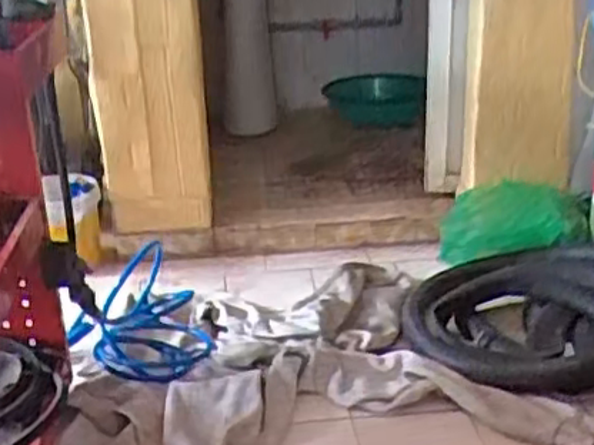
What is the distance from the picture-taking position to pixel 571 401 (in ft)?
4.813

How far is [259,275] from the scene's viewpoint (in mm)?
2058

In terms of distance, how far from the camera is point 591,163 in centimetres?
216.9

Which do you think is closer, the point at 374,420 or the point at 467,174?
the point at 374,420

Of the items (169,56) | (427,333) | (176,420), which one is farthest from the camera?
(169,56)

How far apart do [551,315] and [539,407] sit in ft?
0.942

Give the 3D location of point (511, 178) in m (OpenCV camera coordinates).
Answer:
(0.564, -0.115, 2.226)

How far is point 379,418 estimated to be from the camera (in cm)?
147.5

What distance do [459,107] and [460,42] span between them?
170 millimetres

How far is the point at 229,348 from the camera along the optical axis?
1593mm

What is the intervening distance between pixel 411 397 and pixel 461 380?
3.73 inches

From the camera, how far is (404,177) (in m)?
2.544

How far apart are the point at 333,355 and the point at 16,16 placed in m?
0.858

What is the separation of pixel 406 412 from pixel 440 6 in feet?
3.379

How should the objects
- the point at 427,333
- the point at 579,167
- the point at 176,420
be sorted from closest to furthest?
1. the point at 176,420
2. the point at 427,333
3. the point at 579,167

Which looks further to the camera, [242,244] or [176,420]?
[242,244]

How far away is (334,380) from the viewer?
1544mm

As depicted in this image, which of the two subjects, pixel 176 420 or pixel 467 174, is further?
pixel 467 174

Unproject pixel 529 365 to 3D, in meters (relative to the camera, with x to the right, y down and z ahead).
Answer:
(0.418, 0.259, 1.528)

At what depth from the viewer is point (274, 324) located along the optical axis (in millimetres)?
1707

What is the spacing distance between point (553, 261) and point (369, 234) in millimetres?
488

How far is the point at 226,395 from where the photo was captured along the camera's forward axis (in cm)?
146.2

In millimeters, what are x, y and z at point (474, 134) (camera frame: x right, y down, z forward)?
(434, -215, 2066)
